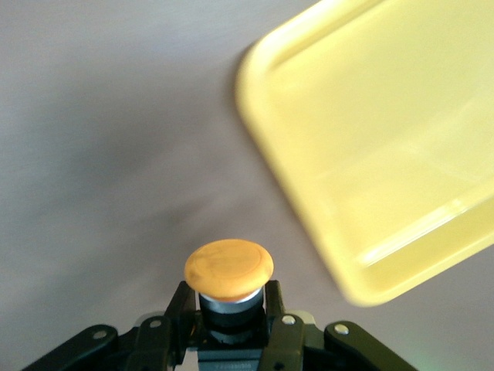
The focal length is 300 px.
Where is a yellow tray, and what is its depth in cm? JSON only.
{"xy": [366, 97], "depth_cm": 22.7}
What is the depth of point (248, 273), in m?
0.124
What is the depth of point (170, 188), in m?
0.229
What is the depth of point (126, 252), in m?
0.245
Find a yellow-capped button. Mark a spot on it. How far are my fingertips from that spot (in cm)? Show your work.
Where the fingertips would meet: at (229, 295), depth ≈ 16.4 cm
Yellow-capped button: at (227, 270), depth ≈ 12.7 cm
Ahead = object depth - fingertip depth = 12.7 - 16.4 = -3.7 cm
Right of the fingertips ≈ 0.2 cm
Down from the fingertips ≈ -2.4 cm
Straight-line distance = √(ahead² + right² + down²) = √((-3.7)² + 0.2² + (-2.4)²) = 4.4 cm
